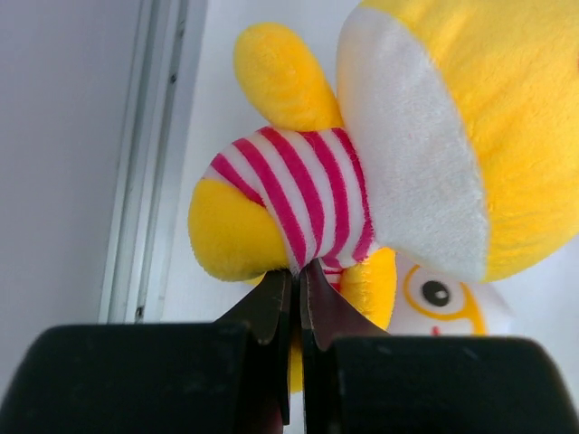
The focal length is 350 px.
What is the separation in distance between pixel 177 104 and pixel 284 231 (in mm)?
275

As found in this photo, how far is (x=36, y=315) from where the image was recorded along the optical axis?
0.930ft

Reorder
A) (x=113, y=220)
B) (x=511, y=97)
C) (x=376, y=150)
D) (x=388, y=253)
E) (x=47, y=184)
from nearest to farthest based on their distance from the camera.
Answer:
(x=511, y=97) < (x=376, y=150) < (x=388, y=253) < (x=47, y=184) < (x=113, y=220)

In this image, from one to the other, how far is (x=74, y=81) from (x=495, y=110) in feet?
1.015

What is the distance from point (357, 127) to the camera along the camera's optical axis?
0.114 meters

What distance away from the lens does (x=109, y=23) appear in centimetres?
31.4

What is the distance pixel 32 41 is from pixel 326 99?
232 mm

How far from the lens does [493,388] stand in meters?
0.030

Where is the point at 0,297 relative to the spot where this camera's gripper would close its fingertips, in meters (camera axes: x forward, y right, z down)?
(0.095, -0.206, 0.037)

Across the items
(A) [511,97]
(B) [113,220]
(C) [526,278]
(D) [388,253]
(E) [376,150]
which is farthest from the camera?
(B) [113,220]

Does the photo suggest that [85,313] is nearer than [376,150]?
No

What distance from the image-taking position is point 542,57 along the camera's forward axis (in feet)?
0.292

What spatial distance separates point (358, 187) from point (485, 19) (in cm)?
5.7

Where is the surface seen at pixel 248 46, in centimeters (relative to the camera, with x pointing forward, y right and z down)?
(11.3, -1.5, -5.5)

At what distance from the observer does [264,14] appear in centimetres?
32.7

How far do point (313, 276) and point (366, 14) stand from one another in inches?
3.20

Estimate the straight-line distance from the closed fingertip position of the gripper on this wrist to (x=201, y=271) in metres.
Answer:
0.204

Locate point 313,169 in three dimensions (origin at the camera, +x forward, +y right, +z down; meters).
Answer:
(0.115, 0.006, -0.016)

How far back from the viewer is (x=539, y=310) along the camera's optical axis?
1.121 ft

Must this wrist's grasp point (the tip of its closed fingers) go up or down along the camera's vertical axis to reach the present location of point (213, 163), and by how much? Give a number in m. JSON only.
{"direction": "up", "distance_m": 0.038}

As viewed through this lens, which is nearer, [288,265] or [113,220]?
[288,265]

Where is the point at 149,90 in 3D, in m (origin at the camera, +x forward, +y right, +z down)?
(0.357, -0.147, -0.129)

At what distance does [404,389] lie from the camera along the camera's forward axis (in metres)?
0.030

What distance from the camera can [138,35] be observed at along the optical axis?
36.2 cm

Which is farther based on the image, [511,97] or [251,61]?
[251,61]

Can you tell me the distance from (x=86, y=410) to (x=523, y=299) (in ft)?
1.309

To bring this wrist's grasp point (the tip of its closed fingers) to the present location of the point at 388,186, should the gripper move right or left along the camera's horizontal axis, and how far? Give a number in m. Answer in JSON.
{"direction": "right", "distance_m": 0.029}
